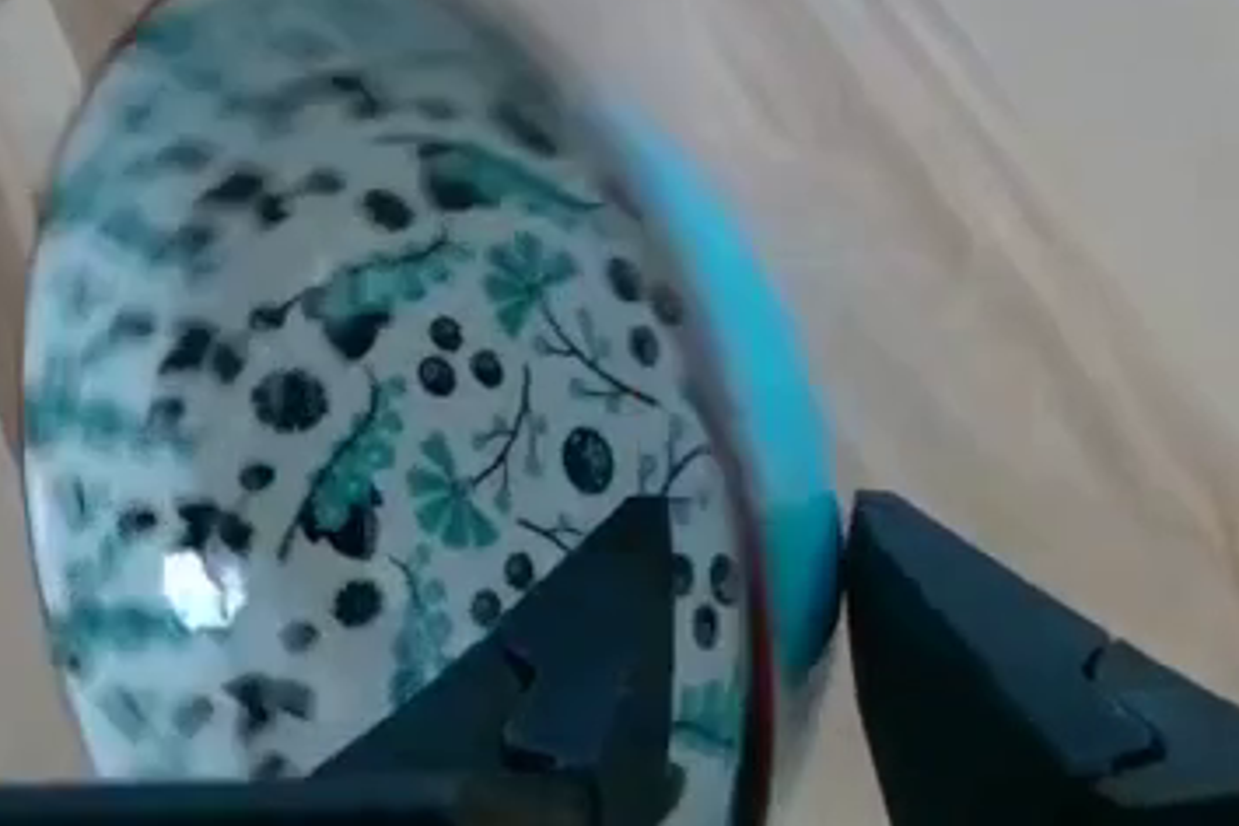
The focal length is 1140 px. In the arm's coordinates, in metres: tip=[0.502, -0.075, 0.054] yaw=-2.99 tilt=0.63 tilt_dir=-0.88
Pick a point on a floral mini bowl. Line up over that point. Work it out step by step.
Floral mini bowl: at (411, 330)
Going straight down, the gripper lands at: (768, 546)
Error right in the image ≈ -0.048 m
Error up in the image ≈ 0.026 m
Image right, in the arm's axes = (cos(yaw), sin(yaw)) = (cos(-2.99), sin(-2.99)) = (-0.989, -0.151)
Image up, in the arm's axes = (-sin(yaw), cos(yaw)) = (0.151, -0.989)
Move = error right · image right + error up · image up = -0.048 · (-0.989, -0.151) + 0.026 · (0.151, -0.989) = (0.051, -0.018) m
Goal = tip + move = (0.502, -0.075) + (0.051, -0.018) = (0.553, -0.093) m
Distance to move = √(0.051² + (-0.018)²) = 0.054 m
Already lined up (within 0.02 m)? 0.054 ≥ 0.02, so no
